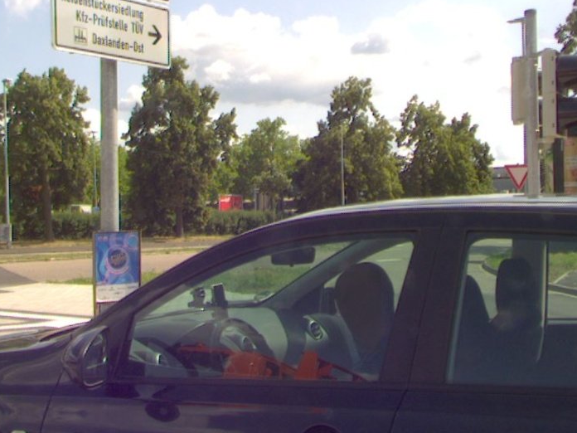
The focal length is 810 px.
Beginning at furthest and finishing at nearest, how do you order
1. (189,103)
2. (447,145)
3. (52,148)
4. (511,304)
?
(447,145)
(189,103)
(52,148)
(511,304)

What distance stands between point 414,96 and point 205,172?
31.1 metres

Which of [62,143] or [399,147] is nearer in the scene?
[62,143]

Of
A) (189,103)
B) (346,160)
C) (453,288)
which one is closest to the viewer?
(453,288)

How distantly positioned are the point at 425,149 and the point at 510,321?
72.9 m

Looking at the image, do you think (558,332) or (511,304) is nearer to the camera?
(511,304)

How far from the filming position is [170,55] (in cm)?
1097

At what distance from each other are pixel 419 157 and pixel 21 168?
40006mm

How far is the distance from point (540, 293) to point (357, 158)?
64.4m

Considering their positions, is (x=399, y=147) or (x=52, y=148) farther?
(x=399, y=147)

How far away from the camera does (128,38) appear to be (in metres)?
10.4

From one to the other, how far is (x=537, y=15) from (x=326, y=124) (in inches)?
2441

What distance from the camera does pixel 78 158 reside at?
4554 centimetres

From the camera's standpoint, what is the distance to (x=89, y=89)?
47.2 meters

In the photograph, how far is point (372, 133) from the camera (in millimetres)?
66951

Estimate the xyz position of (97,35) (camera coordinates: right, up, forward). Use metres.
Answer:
(-2.40, 2.18, 9.99)

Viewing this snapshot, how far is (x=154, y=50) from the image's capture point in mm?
10748

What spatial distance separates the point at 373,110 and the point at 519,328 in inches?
2621

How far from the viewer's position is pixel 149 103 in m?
51.3

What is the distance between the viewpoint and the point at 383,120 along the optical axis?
6882 cm

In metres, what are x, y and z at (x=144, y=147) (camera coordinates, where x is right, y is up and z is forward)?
(-9.52, 4.39, 53.03)

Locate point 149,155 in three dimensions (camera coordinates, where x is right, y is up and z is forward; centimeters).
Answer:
(-896, 378, 5159)

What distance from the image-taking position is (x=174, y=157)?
50158 millimetres
